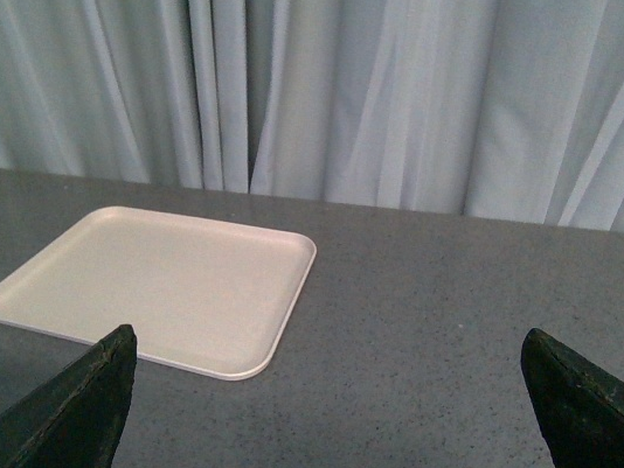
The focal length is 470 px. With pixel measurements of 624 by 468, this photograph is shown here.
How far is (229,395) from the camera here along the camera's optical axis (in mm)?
378

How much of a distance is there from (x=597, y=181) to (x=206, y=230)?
476 millimetres

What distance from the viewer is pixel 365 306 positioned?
475mm

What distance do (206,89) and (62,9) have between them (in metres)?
0.223

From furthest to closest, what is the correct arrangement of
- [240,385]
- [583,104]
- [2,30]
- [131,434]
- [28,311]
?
[2,30]
[583,104]
[28,311]
[240,385]
[131,434]

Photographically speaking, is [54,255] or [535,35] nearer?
[535,35]

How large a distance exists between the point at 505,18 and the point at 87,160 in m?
0.615

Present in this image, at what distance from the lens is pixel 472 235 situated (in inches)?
23.60

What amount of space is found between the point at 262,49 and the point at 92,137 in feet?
1.036

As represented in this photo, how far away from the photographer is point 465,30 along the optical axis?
0.519m

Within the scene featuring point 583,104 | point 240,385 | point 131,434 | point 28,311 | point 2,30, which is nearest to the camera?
point 131,434

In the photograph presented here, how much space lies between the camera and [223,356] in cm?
41.2

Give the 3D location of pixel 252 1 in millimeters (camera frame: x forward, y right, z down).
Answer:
(538, -69, -271)

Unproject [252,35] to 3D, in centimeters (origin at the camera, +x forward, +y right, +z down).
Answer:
(55.9, -7.2, -24.0)

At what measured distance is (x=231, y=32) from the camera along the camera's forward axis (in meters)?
0.542

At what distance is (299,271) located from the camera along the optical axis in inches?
20.62

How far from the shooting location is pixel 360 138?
22.83 inches

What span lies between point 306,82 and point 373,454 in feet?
1.408

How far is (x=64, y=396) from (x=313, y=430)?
307mm

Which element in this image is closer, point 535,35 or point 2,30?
point 535,35

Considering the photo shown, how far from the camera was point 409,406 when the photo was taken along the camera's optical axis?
373 millimetres

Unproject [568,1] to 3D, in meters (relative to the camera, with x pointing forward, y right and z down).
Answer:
(0.451, 0.244, -0.222)

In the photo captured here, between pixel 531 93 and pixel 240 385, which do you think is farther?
pixel 531 93
